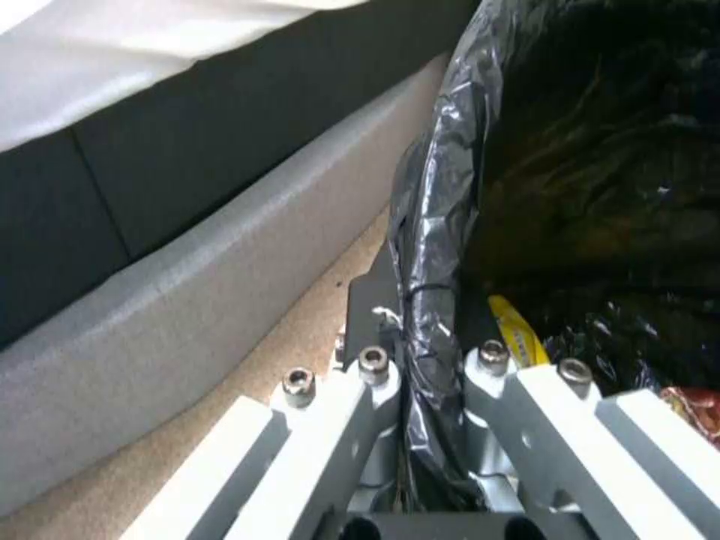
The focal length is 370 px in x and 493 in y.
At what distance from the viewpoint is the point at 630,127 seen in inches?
6.90

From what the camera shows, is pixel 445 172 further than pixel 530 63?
No

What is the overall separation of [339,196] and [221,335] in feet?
0.704

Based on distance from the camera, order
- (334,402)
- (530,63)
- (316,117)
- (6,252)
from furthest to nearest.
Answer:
(316,117) → (6,252) → (530,63) → (334,402)

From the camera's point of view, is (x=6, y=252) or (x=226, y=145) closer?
(x=6, y=252)

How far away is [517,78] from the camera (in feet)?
0.430

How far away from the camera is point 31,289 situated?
315 mm

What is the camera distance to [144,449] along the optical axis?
434 mm

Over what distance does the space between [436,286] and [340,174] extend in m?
0.432

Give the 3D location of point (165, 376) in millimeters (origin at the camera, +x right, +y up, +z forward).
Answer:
(-223, -90, 417)

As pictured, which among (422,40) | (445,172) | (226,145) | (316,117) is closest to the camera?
(445,172)

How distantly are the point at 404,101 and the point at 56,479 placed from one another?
596 millimetres

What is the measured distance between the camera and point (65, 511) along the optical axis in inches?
15.32

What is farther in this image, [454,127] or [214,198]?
[214,198]

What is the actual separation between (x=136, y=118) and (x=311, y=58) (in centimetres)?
20.4

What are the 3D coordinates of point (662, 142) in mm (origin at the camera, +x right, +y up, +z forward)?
(150, 48, 177)

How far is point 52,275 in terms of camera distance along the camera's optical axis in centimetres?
32.3

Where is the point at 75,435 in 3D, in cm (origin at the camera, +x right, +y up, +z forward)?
(-30.3, -13.0, 38.3)

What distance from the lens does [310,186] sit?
1.564 ft

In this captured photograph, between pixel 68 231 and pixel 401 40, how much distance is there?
0.466m

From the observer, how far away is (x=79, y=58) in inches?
9.73

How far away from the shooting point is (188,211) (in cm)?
39.6

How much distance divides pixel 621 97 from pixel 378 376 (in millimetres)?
160
